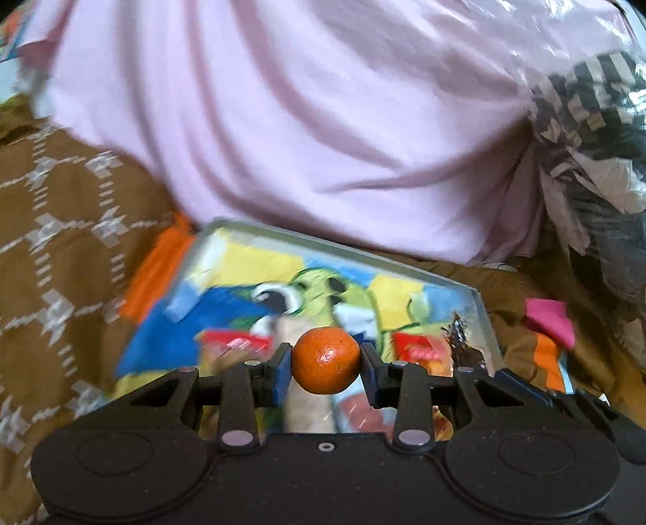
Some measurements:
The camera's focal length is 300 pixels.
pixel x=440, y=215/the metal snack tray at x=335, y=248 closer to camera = metal snack tray at x=335, y=248
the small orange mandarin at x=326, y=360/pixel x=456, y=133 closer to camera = small orange mandarin at x=326, y=360
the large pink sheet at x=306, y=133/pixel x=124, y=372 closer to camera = pixel x=124, y=372
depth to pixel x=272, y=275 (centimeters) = 33.0
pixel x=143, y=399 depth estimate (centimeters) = 7.3
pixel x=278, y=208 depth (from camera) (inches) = 14.3
